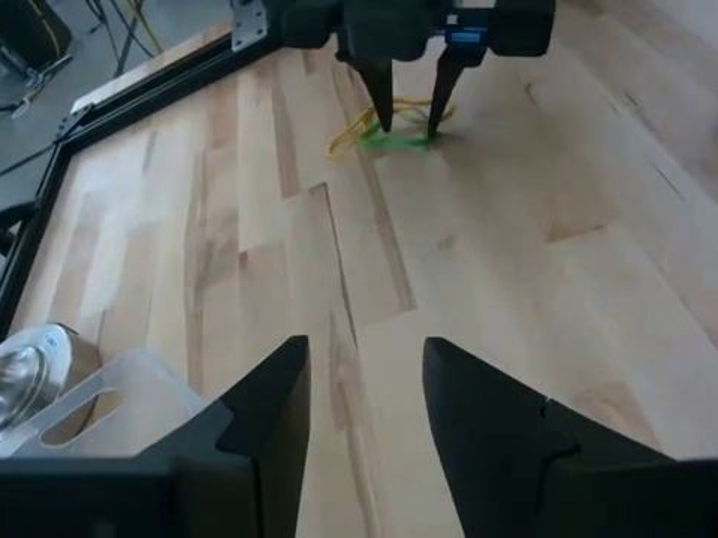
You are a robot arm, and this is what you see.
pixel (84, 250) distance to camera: 0.501 meters
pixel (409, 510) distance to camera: 0.246 meters
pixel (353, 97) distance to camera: 0.478 meters
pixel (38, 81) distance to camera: 3.575 meters
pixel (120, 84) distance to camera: 0.707 meters
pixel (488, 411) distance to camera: 0.074 meters
